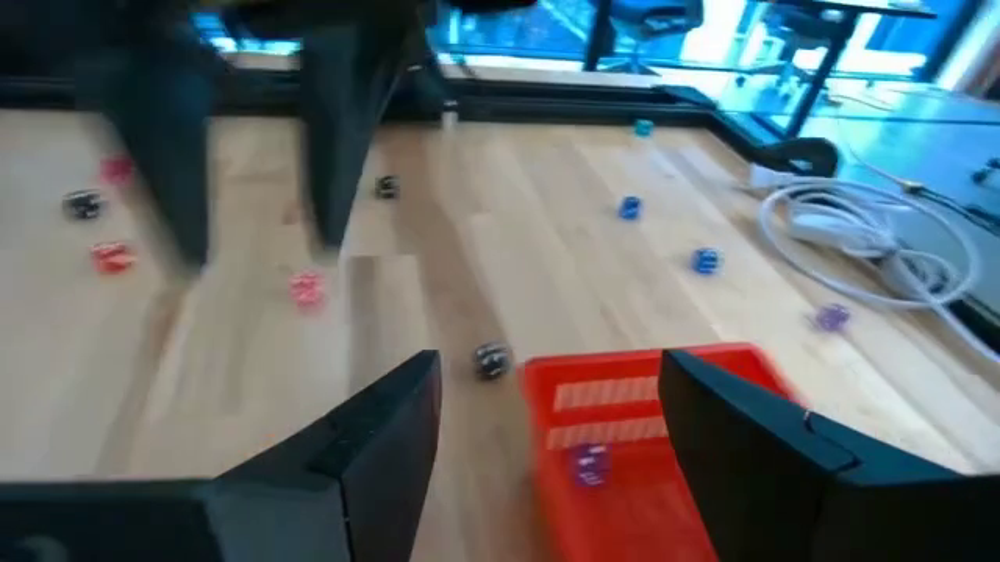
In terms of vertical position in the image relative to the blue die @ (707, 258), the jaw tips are further down.
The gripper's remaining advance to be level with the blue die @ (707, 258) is 0.250m.
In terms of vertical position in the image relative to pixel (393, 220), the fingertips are further down.
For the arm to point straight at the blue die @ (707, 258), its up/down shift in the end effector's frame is 0.057m down.
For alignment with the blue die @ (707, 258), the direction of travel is right.
